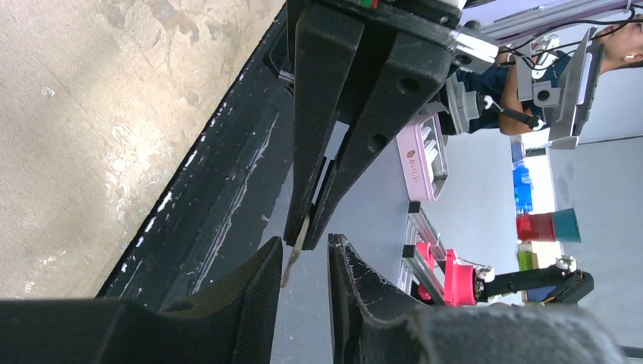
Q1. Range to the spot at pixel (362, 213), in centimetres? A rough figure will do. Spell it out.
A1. fifty-six centimetres

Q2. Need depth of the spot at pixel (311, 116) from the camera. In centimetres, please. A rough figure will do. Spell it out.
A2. thirteen centimetres

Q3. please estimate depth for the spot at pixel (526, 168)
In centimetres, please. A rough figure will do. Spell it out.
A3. two hundred eighty-four centimetres

